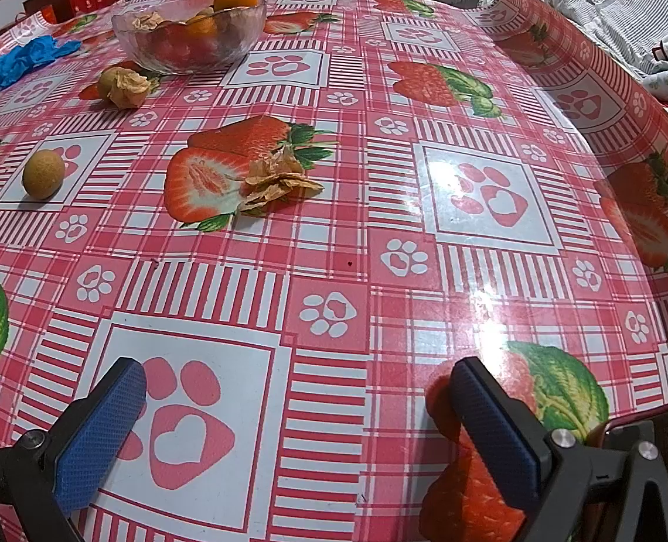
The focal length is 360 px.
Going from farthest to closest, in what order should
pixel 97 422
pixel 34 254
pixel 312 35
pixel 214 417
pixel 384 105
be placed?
pixel 312 35
pixel 384 105
pixel 34 254
pixel 214 417
pixel 97 422

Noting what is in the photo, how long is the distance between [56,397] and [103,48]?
1.246 feet

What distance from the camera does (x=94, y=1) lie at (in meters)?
1.247

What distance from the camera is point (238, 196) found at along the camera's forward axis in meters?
0.156

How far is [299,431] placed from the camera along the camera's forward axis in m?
0.104

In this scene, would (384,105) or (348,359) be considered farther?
(384,105)

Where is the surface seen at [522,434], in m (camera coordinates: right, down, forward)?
(0.045, 0.038, 0.070)

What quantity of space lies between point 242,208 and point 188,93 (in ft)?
0.418

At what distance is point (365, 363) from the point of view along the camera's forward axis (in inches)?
4.67

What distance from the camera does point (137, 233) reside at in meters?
0.142

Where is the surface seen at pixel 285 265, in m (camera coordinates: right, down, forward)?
(-0.019, -0.002, 0.138)

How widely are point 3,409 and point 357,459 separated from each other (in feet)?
0.445

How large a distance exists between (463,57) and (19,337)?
1.273 ft

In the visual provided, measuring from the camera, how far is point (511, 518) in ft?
0.288

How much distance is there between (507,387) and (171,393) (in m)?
0.117

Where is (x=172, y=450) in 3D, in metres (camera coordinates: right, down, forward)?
(-0.049, 0.057, 0.094)

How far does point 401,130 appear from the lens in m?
0.196

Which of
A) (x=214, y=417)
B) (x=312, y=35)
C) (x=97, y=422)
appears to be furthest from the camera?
(x=312, y=35)

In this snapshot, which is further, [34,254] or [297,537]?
[34,254]

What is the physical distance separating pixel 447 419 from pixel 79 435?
0.108 meters

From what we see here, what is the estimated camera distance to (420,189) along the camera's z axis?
0.169m

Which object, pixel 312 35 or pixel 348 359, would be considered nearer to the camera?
pixel 348 359

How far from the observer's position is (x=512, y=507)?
65 millimetres
